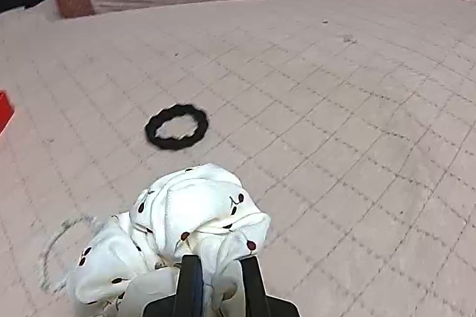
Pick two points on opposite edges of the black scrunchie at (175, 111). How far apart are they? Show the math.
True size ≈ 5.8 cm
Edge pixels: (146, 137), (207, 117)
Size in pixels = √((207 - 146)² + (137 - 117)²) = 64 px
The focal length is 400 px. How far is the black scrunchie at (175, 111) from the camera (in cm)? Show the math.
Depth = focal length × true size / size in pixels = 400 × 5.8 / 64 = 36.2 cm
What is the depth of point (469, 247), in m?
0.225
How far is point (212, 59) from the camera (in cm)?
43.8
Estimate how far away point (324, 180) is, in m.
0.293
